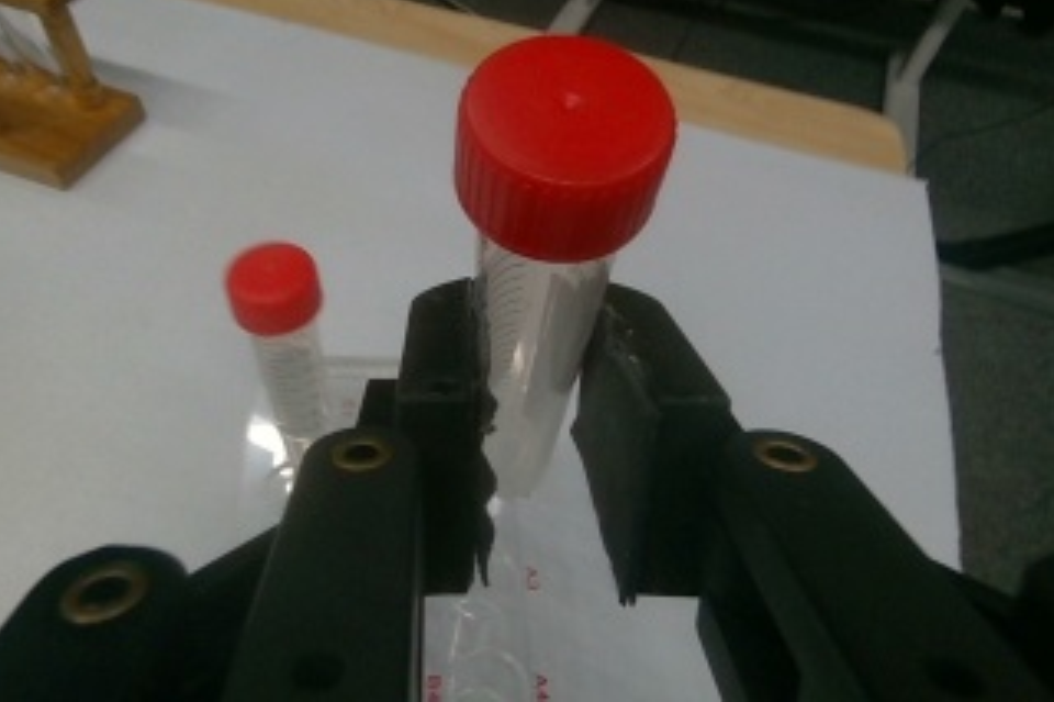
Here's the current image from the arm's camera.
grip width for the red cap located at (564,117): 1.7 cm
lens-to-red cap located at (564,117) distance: 5.7 cm
